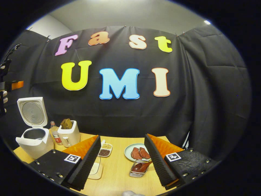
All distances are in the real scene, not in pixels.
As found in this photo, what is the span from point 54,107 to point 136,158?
0.90 meters

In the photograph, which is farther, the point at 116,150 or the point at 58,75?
the point at 58,75

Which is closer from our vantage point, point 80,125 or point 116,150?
point 116,150

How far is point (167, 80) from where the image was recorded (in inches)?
29.88

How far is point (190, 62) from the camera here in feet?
2.34

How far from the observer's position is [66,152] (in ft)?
0.20

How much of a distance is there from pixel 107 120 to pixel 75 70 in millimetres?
607

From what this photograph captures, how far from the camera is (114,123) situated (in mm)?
725

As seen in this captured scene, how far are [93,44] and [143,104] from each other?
827 millimetres

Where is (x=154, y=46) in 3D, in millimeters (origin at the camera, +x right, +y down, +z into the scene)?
(279, -624, 758)

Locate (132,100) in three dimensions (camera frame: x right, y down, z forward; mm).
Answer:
(13, 19, 733)

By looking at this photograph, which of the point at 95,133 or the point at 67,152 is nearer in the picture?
the point at 67,152

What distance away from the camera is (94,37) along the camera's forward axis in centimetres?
67.7

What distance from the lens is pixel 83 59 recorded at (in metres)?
0.67

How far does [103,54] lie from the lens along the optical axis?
691 mm

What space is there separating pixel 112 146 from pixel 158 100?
0.57 m

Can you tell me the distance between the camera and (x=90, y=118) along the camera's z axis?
701 millimetres
